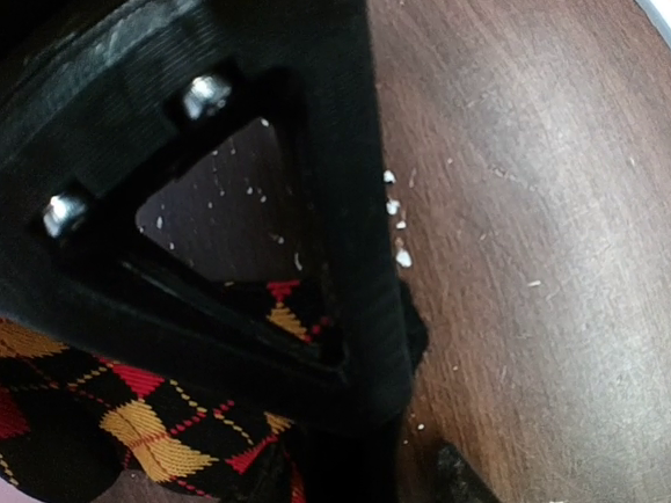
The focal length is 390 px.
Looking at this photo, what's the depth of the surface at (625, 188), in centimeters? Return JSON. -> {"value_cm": 8.4}
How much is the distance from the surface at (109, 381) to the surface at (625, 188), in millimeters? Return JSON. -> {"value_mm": 182}
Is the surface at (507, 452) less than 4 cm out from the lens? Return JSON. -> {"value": false}
